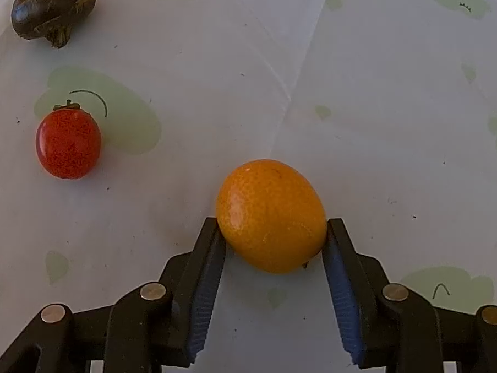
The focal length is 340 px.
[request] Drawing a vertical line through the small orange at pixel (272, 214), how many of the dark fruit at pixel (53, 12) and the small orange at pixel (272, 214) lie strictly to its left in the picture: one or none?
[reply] One
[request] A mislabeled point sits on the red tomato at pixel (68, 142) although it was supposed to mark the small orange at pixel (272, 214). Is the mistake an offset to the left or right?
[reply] Left
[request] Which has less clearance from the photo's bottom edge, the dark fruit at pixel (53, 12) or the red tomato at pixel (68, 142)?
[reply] The red tomato
